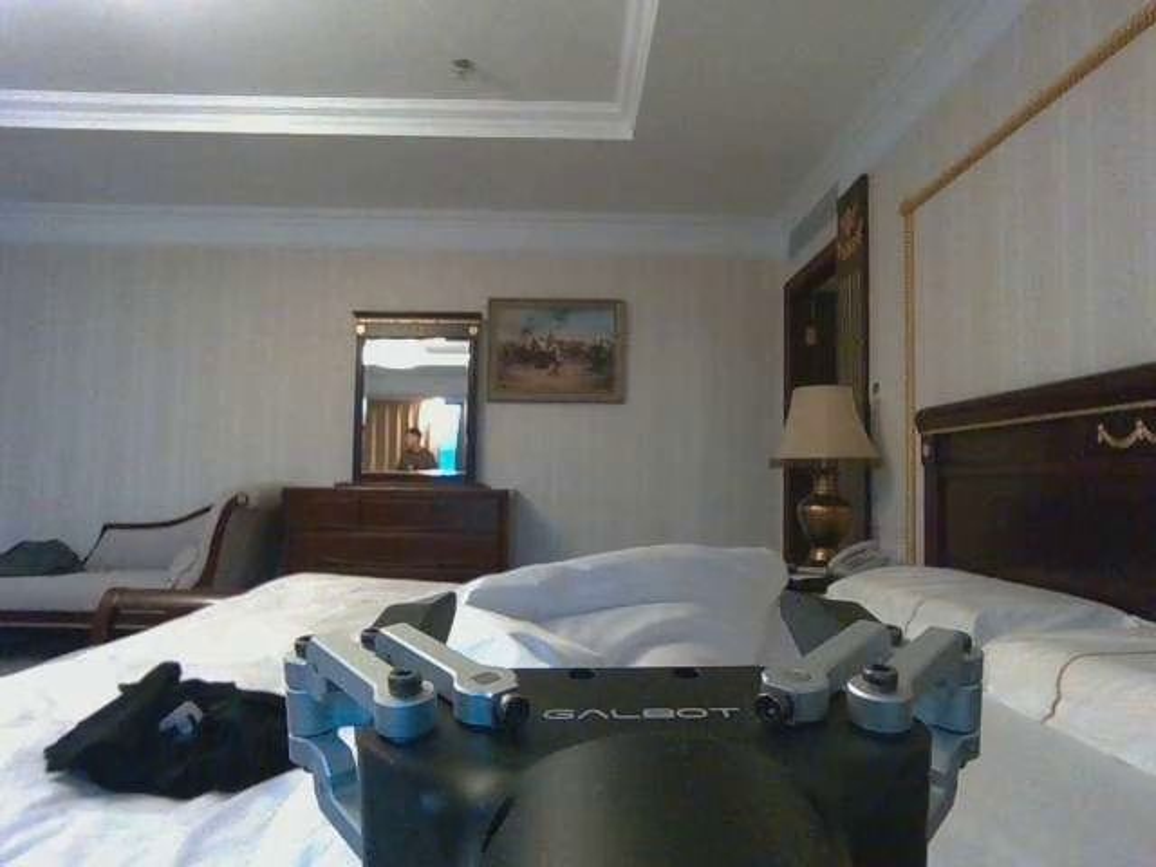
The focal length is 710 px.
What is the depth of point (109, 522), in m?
3.945
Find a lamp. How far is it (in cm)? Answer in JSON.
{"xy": [824, 434], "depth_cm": 266.8}
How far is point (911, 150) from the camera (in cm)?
260.0
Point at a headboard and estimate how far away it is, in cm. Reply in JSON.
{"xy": [1037, 474], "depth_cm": 179.8}
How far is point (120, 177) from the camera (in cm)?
363.4
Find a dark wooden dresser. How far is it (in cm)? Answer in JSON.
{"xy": [387, 531], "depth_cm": 352.5}
